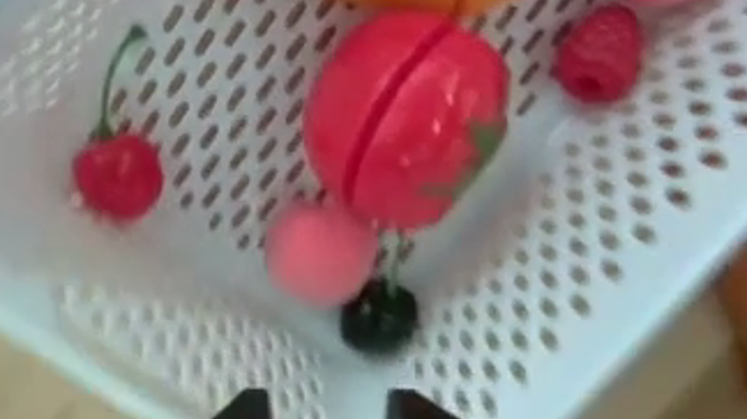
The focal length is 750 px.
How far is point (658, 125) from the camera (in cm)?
19.8
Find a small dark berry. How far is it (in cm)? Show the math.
Location: (376, 316)
Edge pixels: (352, 347), (409, 290)
Apparent size = sqrt((409 - 352)^2 + (347 - 290)^2) = 81 px
Real size: about 2.5 cm
Distance from the camera = focal length * real size / apparent size = 750 * 2.5 / 81 = 23.1 cm
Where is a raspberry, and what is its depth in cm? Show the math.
Location: (602, 49)
Edge pixels: (574, 27), (633, 85)
Apparent size = sqrt((633 - 574)^2 + (85 - 27)^2) = 83 px
Real size: about 2.3 cm
Distance from the camera = focal length * real size / apparent size = 750 * 2.3 / 83 = 20.8 cm
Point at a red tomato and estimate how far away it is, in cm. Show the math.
Location: (409, 97)
Edge pixels: (339, 201), (467, 30)
Apparent size = sqrt((467 - 339)^2 + (201 - 30)^2) = 214 px
Real size: about 5.2 cm
Distance from the camera = focal length * real size / apparent size = 750 * 5.2 / 214 = 18.2 cm
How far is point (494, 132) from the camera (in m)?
0.188
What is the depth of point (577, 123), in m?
0.226
